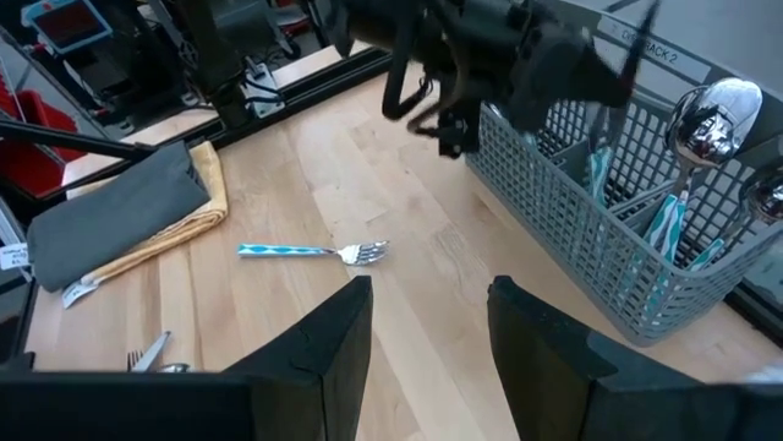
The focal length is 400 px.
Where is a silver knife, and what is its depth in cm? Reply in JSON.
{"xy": [148, 359], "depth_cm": 44.9}
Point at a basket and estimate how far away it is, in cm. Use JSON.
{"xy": [653, 295], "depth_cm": 29.2}
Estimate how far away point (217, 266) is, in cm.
52.3
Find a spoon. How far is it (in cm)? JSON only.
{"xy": [716, 110], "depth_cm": 25.1}
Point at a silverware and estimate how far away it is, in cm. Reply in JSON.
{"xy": [362, 252], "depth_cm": 48.4}
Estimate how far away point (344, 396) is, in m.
0.071
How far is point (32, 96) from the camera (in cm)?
149.1
